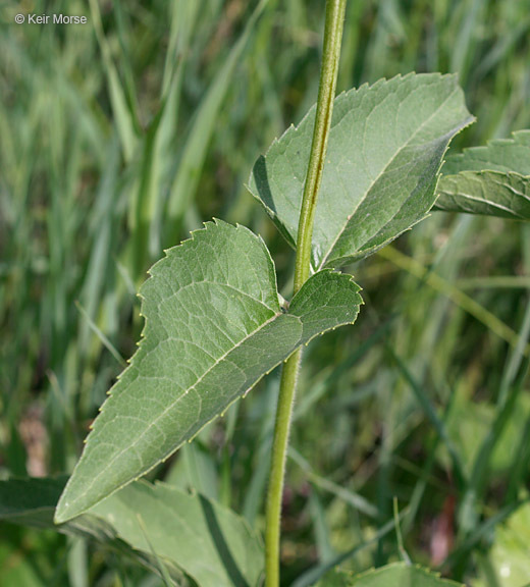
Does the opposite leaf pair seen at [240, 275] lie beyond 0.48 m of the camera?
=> No.
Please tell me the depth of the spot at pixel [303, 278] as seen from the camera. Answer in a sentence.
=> The camera sees the spot at pixel [303, 278] at a depth of 0.279 m.
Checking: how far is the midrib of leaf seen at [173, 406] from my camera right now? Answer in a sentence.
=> The distance between the lens and the midrib of leaf seen at [173, 406] is 0.252 m.
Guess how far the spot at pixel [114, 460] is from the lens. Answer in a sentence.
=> The picture puts the spot at pixel [114, 460] at a depth of 0.244 m.
